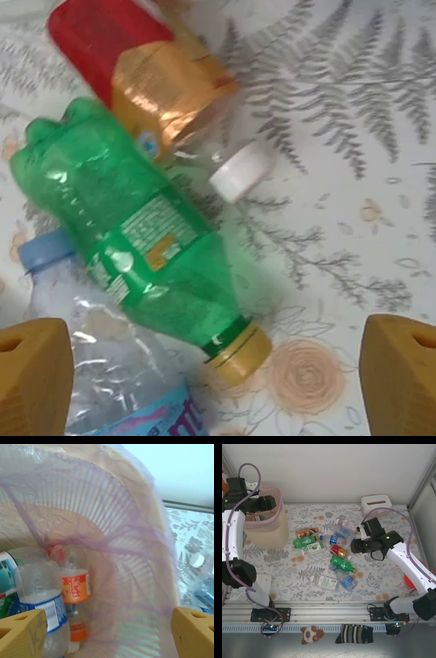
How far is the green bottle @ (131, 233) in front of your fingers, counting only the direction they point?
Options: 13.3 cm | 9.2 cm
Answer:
13.3 cm
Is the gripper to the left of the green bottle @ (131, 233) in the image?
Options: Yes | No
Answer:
No
